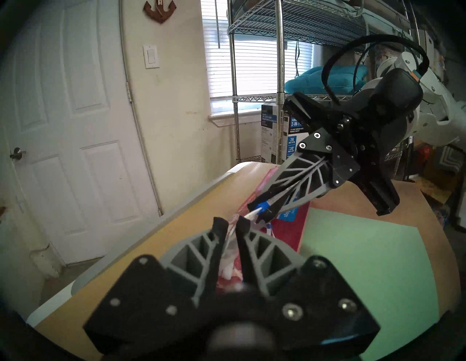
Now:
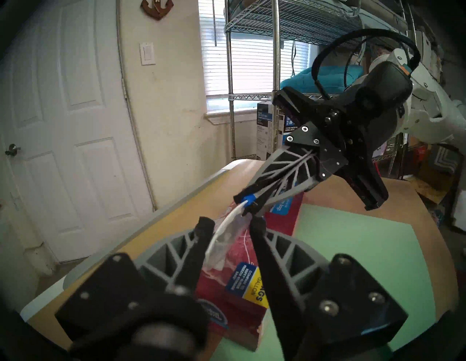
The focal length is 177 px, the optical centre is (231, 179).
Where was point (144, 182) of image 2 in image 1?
[149, 185]
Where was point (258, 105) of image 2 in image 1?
[263, 106]
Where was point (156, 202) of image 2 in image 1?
[161, 203]
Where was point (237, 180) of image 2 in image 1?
[242, 183]
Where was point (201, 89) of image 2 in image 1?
[205, 91]
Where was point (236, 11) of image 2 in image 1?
[239, 12]
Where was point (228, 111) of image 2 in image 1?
[232, 112]
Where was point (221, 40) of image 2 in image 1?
[225, 42]
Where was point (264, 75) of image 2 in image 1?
[268, 76]
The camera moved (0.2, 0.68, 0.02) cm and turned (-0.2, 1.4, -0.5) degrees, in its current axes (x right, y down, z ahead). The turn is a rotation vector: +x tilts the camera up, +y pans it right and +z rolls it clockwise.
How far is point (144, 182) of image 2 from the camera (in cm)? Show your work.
Match in image 1: (149, 185)
Lens distortion: small
Without the rotation = (149, 185) rotated by (0.2, -1.4, 0.5) degrees = (144, 184)
Parallax in y = 184 − 182 = 2 px, too small to triangulate
Estimated depth ≈ 106.1 cm
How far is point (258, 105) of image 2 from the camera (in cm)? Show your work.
Match in image 1: (263, 106)
Lens distortion: small
Without the rotation = (263, 106) rotated by (0.2, -1.4, 0.5) degrees = (259, 106)
Parallax in x = 259 − 258 = 1 px, too small to triangulate
Estimated depth ≈ 86.5 cm
